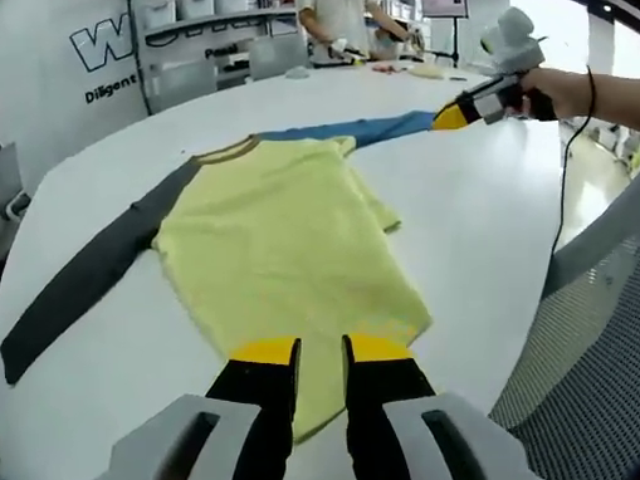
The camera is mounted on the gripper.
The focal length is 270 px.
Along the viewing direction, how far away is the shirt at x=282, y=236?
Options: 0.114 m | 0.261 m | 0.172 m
0.261 m
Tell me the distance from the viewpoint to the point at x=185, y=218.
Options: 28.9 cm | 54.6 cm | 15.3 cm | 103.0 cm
28.9 cm
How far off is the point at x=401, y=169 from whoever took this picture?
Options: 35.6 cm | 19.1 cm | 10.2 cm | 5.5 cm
35.6 cm
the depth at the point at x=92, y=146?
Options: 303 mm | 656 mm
656 mm
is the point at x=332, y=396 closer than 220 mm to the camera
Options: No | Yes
Yes
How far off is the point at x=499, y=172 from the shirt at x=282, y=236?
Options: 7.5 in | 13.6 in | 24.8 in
13.6 in
